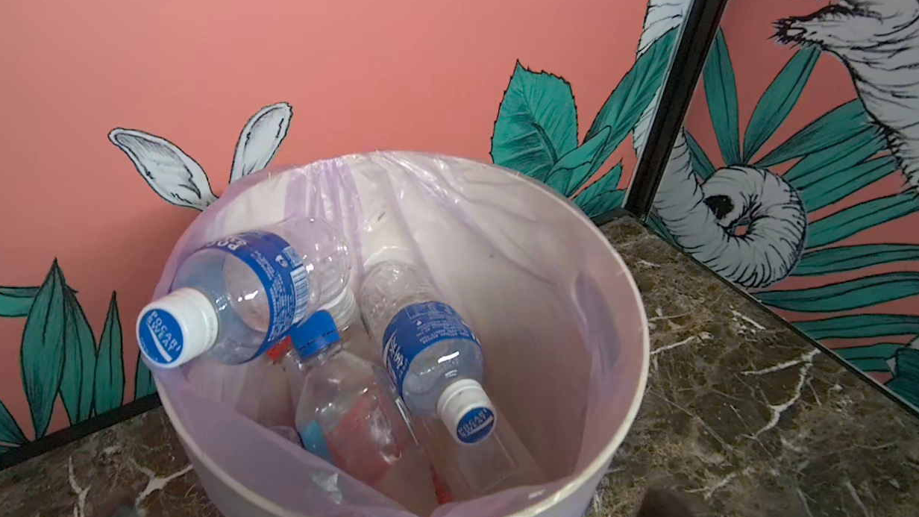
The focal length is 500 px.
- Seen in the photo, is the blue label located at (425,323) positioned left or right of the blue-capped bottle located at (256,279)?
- Right
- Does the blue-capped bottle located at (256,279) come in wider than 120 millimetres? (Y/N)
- N
